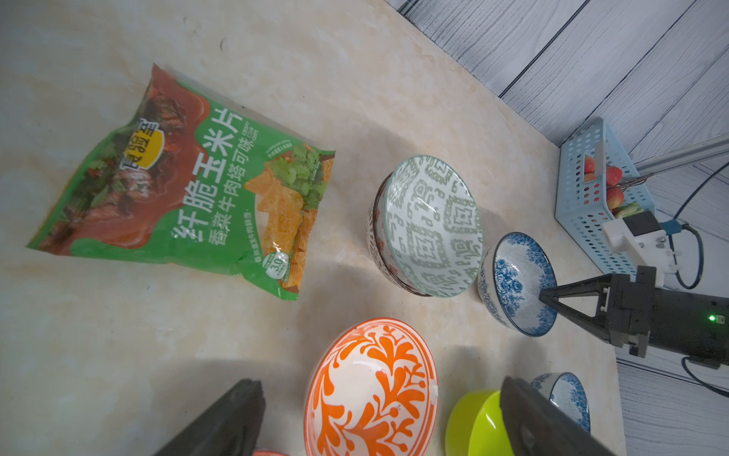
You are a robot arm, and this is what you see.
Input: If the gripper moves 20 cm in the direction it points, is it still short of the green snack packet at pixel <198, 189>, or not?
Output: No.
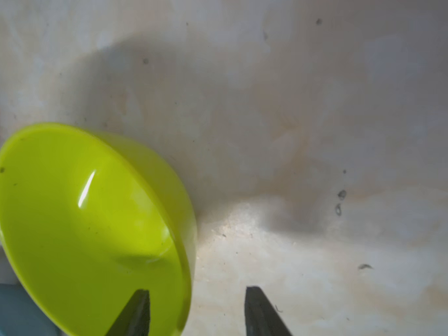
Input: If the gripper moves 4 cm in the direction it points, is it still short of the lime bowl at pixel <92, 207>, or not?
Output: Yes.
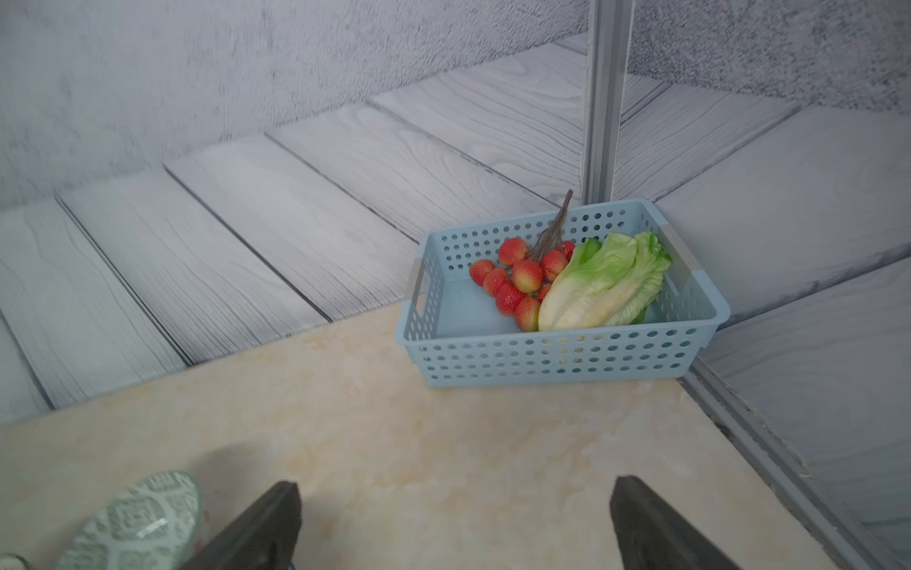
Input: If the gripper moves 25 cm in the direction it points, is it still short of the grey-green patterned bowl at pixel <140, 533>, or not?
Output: No.
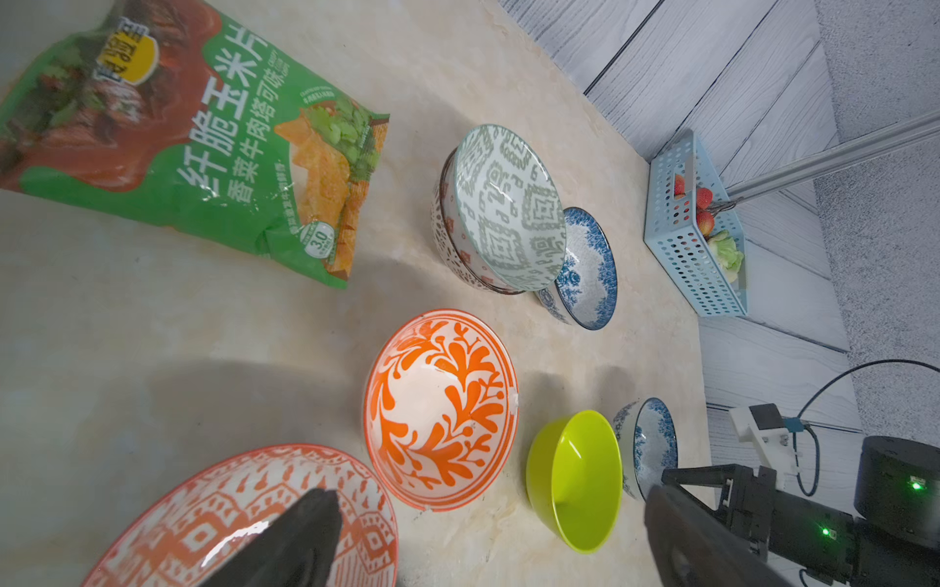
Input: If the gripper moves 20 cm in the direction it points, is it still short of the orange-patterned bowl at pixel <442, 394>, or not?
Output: No.
